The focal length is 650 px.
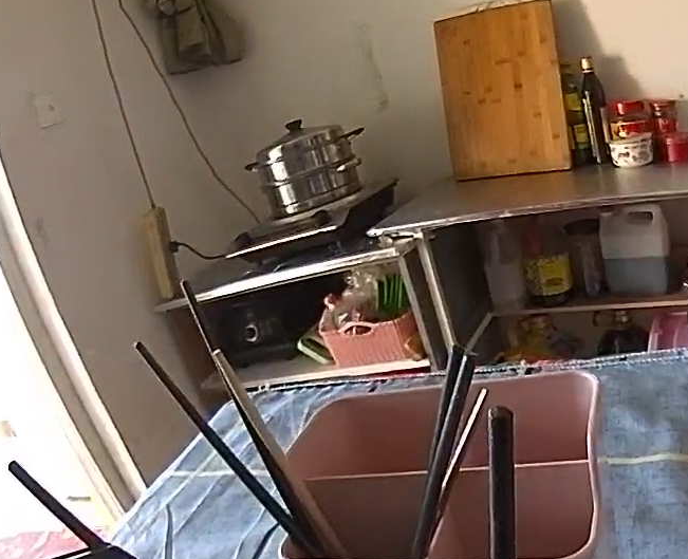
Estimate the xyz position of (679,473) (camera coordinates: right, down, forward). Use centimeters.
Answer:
(22.4, 12.5, 38.1)

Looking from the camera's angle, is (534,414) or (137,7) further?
(137,7)

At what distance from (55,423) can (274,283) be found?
0.69m

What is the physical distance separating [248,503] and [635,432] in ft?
1.09

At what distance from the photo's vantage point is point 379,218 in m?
1.67

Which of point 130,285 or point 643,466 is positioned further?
point 130,285

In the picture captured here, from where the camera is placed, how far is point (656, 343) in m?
1.35

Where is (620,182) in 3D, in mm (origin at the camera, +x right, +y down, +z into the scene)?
(545, -220, 1241)

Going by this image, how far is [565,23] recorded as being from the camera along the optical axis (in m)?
1.47

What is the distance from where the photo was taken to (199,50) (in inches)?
71.90

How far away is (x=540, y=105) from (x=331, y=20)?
0.64m

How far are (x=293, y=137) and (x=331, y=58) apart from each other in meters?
0.37

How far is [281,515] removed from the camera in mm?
294

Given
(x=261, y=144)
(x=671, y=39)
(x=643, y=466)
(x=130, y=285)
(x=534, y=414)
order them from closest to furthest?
(x=534, y=414) < (x=643, y=466) < (x=671, y=39) < (x=130, y=285) < (x=261, y=144)

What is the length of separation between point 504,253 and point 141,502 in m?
1.17

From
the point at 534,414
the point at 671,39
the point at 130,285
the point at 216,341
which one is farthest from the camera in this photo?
the point at 216,341

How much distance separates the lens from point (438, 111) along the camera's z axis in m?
1.70

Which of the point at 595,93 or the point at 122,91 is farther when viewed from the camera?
the point at 122,91

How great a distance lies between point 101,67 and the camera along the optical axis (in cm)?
159.5

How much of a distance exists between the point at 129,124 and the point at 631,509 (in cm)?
161.6

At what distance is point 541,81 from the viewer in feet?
4.87

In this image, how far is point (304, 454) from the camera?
1.044 ft

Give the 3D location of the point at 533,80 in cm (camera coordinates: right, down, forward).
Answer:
(42.5, -50.1, 149.5)
